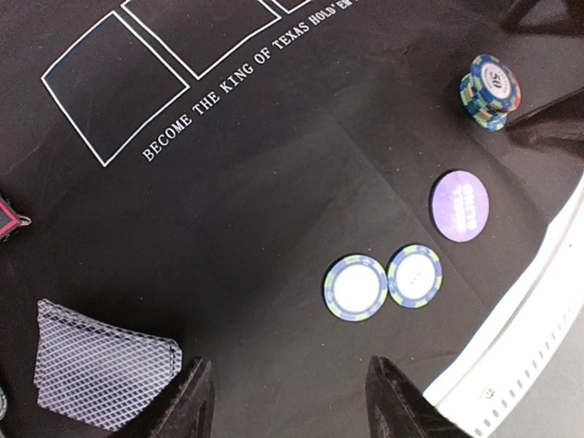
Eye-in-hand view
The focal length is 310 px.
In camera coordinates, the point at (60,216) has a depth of 15.7 centimetres.
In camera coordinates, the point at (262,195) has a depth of 17.3 centimetres.
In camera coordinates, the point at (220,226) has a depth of 16.9 centimetres.
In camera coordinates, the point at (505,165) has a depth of 19.4 centimetres.
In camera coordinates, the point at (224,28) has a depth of 17.4 centimetres.
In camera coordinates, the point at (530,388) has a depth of 19.3 centimetres.
